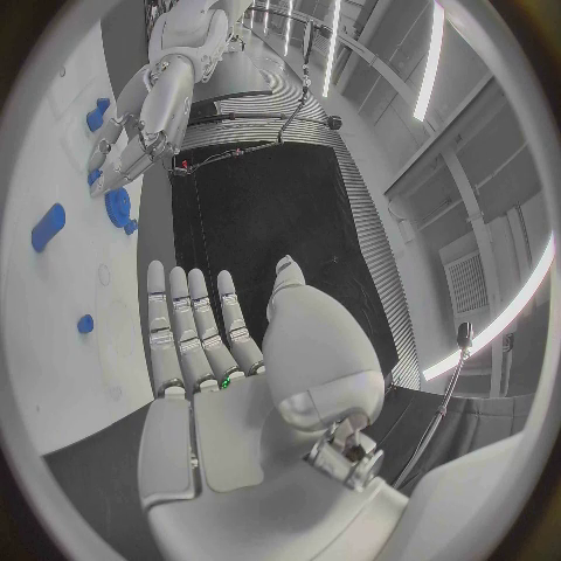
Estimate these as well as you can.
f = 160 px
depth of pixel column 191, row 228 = 91 cm
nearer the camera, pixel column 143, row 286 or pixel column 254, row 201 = Pixel column 143, row 286
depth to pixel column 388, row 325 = 123 cm
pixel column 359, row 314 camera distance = 112 cm
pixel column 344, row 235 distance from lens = 123 cm
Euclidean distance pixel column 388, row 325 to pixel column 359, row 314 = 43 cm
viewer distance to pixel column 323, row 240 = 115 cm
